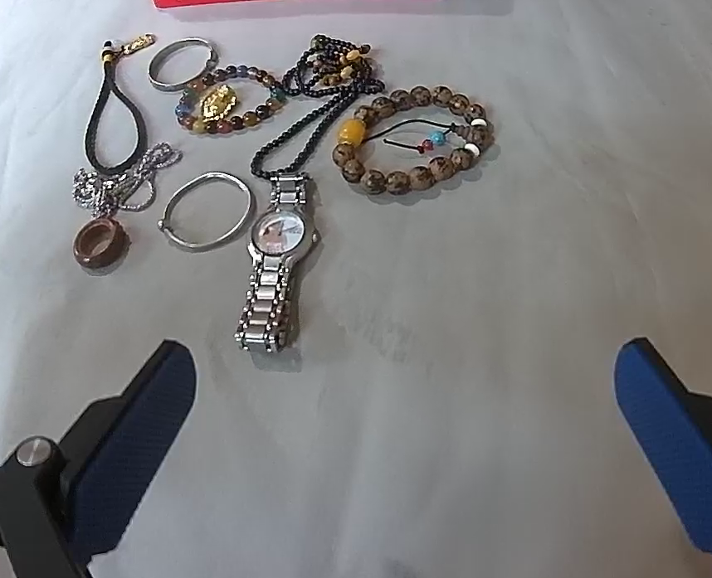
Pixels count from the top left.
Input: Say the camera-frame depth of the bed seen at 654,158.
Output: Roughly 23.1 cm from the viewpoint.
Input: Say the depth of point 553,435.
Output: Roughly 17.9 cm from the viewpoint.
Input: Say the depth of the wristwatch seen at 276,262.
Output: Roughly 22.1 cm from the viewpoint.
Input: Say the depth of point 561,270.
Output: Roughly 20.9 cm from the viewpoint.
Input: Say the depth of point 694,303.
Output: Roughly 19.2 cm from the viewpoint.
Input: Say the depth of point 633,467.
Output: Roughly 16.7 cm from the viewpoint.
